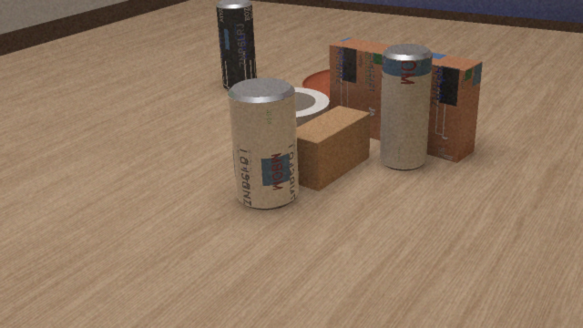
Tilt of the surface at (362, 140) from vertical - 0 deg
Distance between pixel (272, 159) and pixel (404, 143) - 6.4in
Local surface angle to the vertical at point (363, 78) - 0 deg
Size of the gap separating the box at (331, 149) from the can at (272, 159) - 0.2in
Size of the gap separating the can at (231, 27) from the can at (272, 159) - 11.8in
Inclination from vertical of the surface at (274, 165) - 0 deg
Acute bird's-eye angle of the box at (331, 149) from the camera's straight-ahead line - 39 deg
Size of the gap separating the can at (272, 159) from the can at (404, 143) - 4.3in
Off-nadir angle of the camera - 64 deg
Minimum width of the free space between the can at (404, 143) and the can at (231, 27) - 11.8in
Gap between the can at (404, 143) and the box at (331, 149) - 0.5in
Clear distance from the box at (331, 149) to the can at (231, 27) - 9.9in
